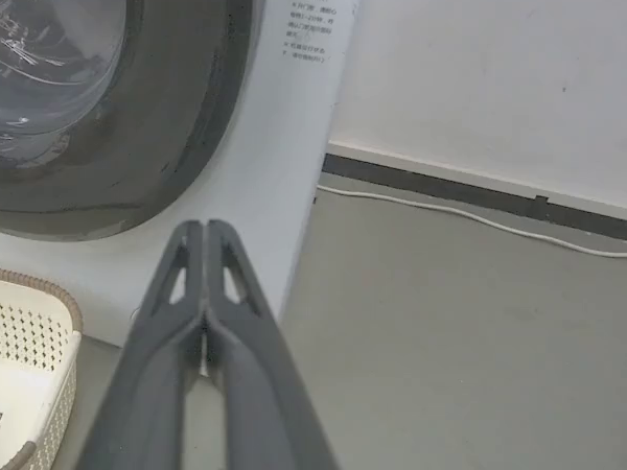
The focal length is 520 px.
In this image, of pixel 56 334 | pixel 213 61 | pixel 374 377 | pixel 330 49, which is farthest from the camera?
pixel 374 377

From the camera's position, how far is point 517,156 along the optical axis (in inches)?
38.20

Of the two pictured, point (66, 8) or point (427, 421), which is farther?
point (427, 421)

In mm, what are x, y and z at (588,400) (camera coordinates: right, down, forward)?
(358, 219, 779)

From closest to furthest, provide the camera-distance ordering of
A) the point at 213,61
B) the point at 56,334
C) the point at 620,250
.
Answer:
1. the point at 213,61
2. the point at 56,334
3. the point at 620,250

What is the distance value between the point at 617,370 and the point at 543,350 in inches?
3.92

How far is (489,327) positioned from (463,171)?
0.298 meters

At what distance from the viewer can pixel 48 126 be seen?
431 mm

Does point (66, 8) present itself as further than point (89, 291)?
No

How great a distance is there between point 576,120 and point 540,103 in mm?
63

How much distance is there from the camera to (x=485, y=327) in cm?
84.0

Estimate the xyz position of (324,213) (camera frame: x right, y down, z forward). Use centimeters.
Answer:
(1.6, -4.0, 96.9)

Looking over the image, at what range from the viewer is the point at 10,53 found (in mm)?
420

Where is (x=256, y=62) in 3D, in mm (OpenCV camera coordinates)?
(-40, -123, 359)

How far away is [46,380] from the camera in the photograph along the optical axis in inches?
23.06

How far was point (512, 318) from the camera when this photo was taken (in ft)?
2.839

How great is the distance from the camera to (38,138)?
0.403 metres

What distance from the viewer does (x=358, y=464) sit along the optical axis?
0.632 m

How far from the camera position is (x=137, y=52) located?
317mm

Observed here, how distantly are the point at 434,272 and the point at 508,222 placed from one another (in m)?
0.209

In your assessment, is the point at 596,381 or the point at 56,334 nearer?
the point at 56,334

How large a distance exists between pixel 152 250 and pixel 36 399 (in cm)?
26.2

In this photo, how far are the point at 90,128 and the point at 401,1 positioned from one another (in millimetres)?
626
